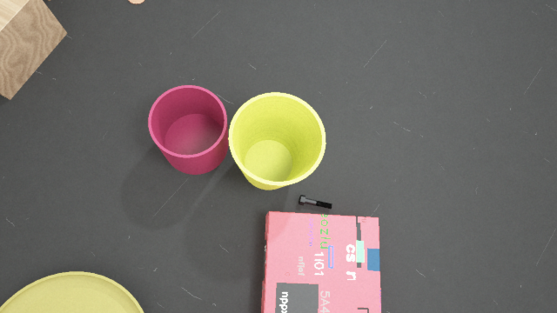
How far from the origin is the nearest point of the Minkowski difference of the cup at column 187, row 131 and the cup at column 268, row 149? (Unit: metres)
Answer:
About 0.008 meters.
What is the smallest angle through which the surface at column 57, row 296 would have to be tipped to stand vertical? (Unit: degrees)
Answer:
About 90°.
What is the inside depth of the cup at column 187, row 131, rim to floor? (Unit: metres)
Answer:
About 0.063 meters.
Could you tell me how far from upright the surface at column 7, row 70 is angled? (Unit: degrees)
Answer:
About 0°.
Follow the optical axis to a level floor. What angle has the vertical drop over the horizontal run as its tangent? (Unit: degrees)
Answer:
About 74°.
